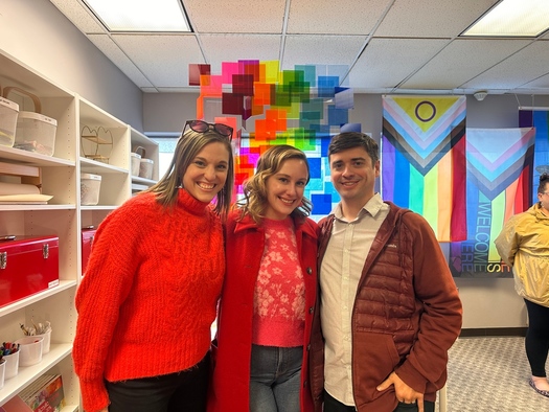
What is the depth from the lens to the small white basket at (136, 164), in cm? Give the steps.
Edges: (135, 153), (135, 176)
Real span across the line of sight ≈ 18.9 cm
Span in the image = 176 - 153 = 23 px
Focal length ≈ 330 px
Depth = focal length × real span / span in the image = 330 × 18.9 / 23 = 271.2 cm
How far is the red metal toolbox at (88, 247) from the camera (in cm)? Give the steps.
Edges: (82, 228), (82, 275)
Real span across the line of sight ≈ 27.8 cm
Span in the image = 275 - 228 = 47 px
Depth = focal length × real span / span in the image = 330 × 27.8 / 47 = 195.2 cm
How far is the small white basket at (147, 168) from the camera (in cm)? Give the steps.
Edges: (146, 158), (146, 178)
Real span across the line of sight ≈ 17.8 cm
Span in the image = 178 - 158 = 20 px
Depth = focal length × real span / span in the image = 330 × 17.8 / 20 = 293.7 cm
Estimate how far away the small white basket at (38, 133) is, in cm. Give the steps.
Edges: (15, 129), (56, 136)
Real span across the line of sight ≈ 19.0 cm
Span in the image = √((56 - 15)² + (136 - 129)²) = 42 px
Depth = focal length × real span / span in the image = 330 × 19.0 / 42 = 149.3 cm
